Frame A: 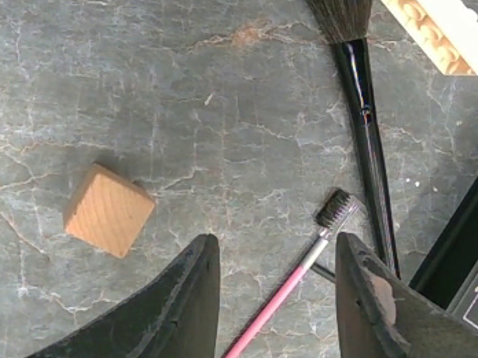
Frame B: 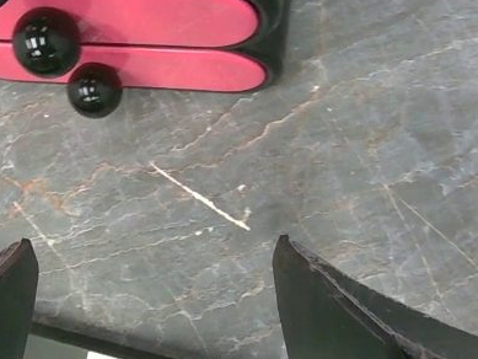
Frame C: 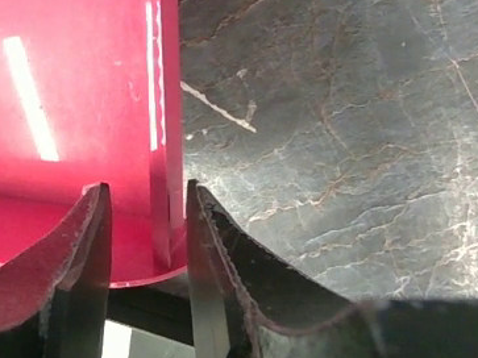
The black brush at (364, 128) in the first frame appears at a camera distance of 32 cm.
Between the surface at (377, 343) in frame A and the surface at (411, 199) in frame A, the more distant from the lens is the surface at (411, 199) in frame A.
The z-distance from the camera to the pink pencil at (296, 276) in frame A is 33 cm.
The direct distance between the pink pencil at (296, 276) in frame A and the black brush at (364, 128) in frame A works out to 9 cm.
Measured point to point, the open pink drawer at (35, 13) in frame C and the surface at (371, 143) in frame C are 13 cm apart.
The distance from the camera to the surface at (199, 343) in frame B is 28 cm.
